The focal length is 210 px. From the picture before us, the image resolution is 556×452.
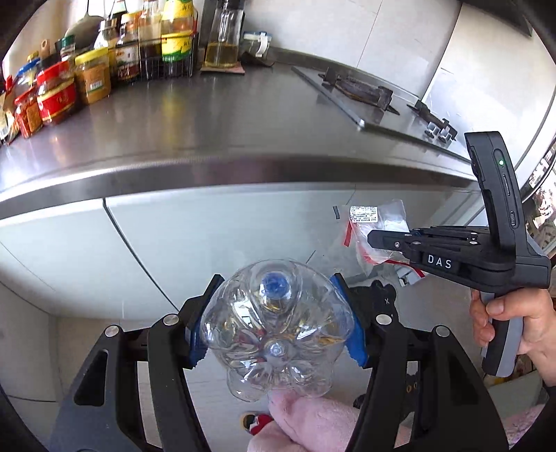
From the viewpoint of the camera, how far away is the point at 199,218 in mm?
295

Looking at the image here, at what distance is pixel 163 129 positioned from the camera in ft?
0.689

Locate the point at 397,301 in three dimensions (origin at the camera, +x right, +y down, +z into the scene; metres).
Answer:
(0.691, 0.454, 1.052)

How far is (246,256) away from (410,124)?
0.542 metres

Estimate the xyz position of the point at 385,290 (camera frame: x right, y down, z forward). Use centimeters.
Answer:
(61.5, 37.8, 107.5)

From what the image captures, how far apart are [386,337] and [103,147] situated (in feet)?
0.977

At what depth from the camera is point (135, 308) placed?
0.569 meters

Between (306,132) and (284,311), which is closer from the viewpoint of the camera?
(284,311)

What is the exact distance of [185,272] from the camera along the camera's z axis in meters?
0.423

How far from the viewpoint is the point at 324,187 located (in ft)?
1.018

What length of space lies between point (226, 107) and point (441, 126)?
31.44 inches

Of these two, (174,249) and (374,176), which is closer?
(374,176)

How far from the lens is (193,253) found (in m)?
0.370

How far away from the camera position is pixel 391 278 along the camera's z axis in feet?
3.749

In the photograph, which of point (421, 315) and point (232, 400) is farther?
point (421, 315)

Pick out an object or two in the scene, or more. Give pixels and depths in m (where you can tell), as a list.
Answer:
- bag [378,222]: 0.207 m
- steel counter [226,115]: 0.253 m
- gas hob [365,93]: 0.442 m
- empty clear plastic bottle [278,330]

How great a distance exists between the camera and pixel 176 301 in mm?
570

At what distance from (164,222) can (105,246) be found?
5.46 inches
